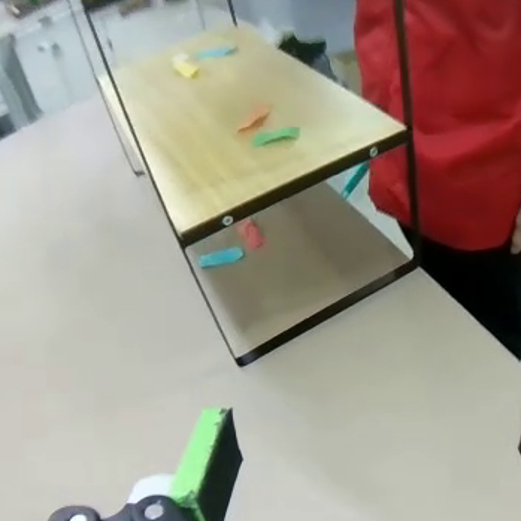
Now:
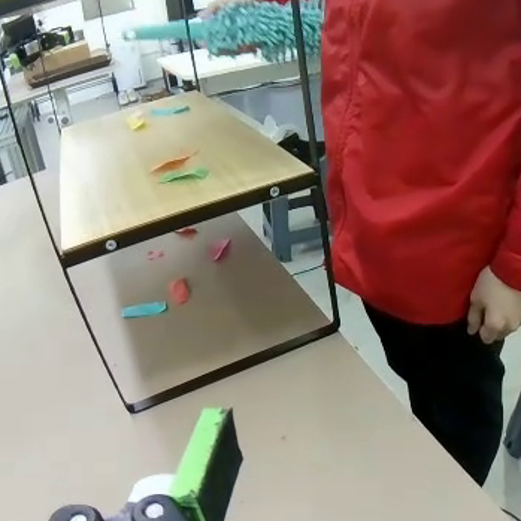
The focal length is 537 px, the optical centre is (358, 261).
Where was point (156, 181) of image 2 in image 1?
[248, 144]
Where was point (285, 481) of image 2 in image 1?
[405, 417]
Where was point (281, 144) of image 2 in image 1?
[281, 49]
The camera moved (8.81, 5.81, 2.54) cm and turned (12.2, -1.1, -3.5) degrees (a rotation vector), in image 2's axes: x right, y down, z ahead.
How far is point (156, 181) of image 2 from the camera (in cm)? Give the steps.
Match in image 1: (248, 144)
Lens distortion: too large to triangulate
Depth: about 43.3 cm
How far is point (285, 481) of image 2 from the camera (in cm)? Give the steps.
Match in image 1: (405, 417)
Lens distortion: too large to triangulate
Depth: about 36.3 cm
